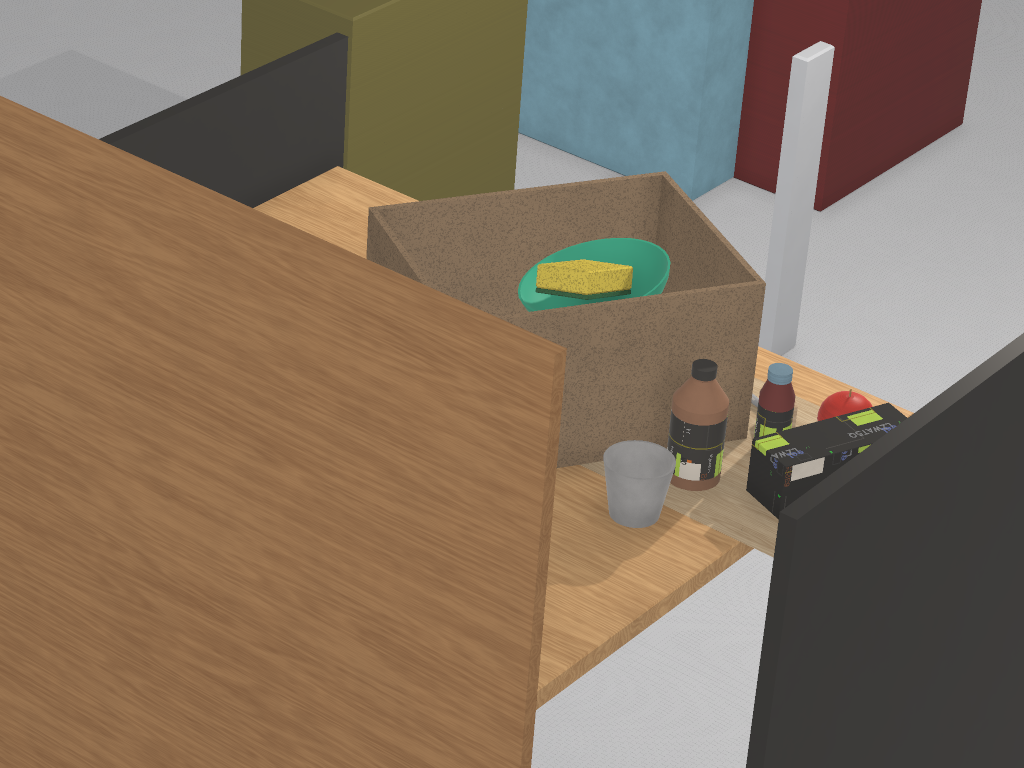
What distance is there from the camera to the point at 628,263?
374.0cm

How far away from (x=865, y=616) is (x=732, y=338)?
61.1cm

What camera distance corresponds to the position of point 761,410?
3618 millimetres

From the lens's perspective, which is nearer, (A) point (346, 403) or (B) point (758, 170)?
(A) point (346, 403)

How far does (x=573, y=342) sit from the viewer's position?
351.1 cm

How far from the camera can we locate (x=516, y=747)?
322.3 cm

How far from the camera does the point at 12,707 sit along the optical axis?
3798mm

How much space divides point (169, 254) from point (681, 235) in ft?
2.532

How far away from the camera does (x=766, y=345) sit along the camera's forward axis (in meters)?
5.302

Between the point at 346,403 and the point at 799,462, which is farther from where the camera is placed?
the point at 799,462

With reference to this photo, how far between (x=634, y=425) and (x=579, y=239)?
310 millimetres

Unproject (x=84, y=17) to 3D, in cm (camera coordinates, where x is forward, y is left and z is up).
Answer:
(638.2, 91.4, 78.3)

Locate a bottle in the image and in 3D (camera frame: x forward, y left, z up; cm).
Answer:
(775, 401), at (360.1, -31.8, -2.1)

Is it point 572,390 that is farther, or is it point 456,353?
point 572,390

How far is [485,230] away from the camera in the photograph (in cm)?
374.2

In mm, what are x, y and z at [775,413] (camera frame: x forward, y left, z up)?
(3608, -318, -36)

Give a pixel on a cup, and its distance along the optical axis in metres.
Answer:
(637,481), 3.452 metres

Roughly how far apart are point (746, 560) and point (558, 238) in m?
1.140

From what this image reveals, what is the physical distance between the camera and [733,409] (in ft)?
11.986
